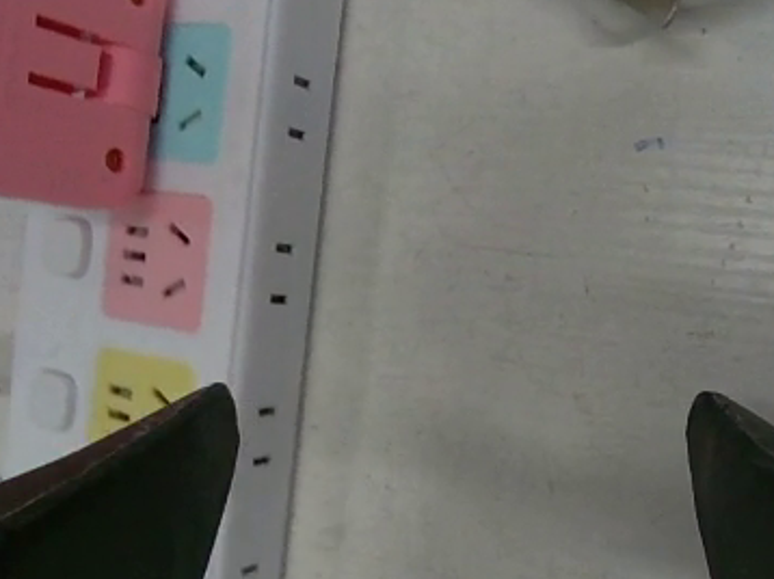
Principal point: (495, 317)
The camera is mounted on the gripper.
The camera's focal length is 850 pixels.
[request] Give me the position of the white plastic power strip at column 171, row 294, taking the gripper's closed fingertip point as the reference, in mm along the camera axes (x right, y up, z backward).
[reply] (-75, 22, -62)
